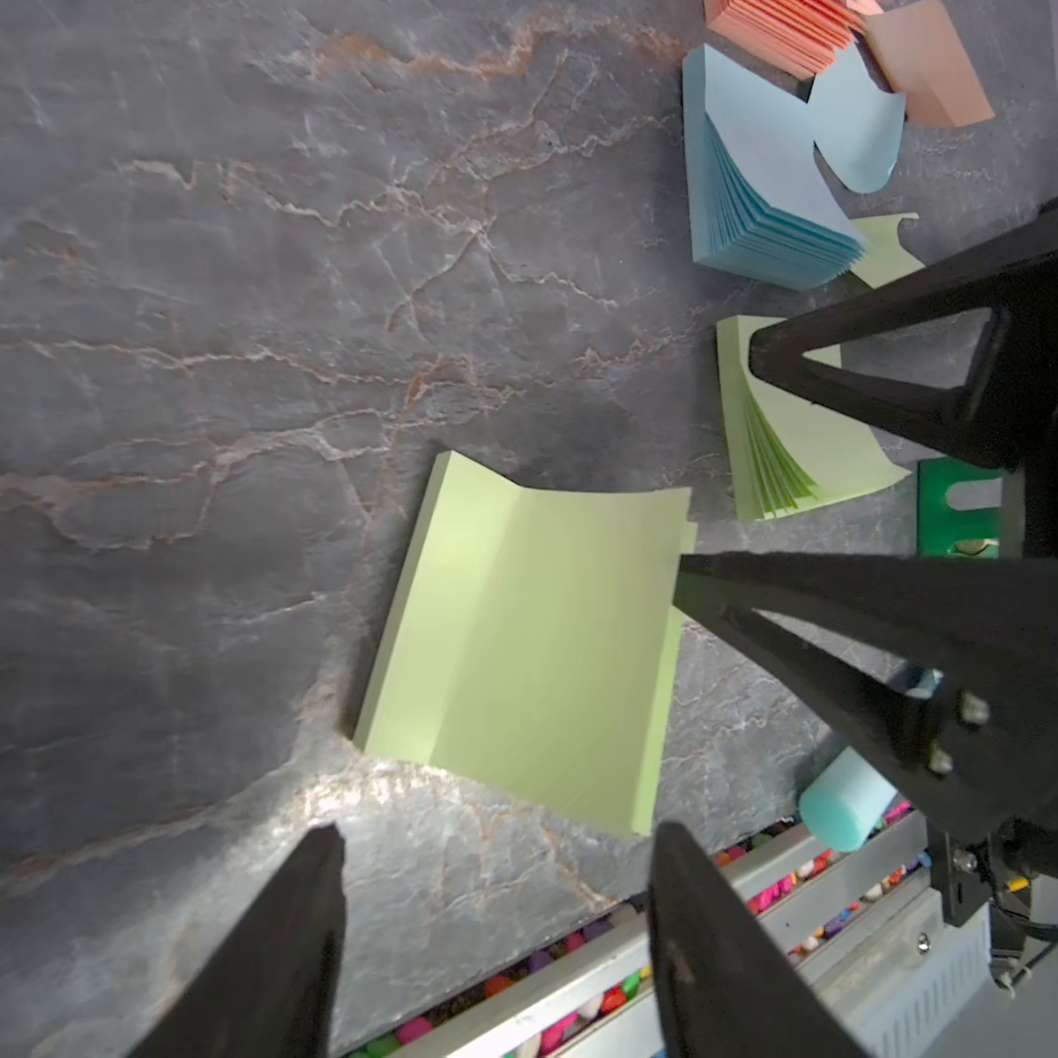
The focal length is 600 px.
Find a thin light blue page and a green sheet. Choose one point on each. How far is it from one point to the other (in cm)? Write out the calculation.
Thin light blue page: at (855, 112), depth: about 30.7 cm
Green sheet: at (532, 633), depth: about 15.3 cm
Difference across the image: about 28.8 cm
Depth difference = 30.7 - 15.3 = 15.4 cm
Straight-line distance = sqrt(difference across the image^2 + depth difference^2) = sqrt(28.8^2 + 15.4^2) = 32.7 cm
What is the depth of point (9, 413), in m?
0.118
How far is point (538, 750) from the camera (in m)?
0.141
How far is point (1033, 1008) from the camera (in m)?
0.381
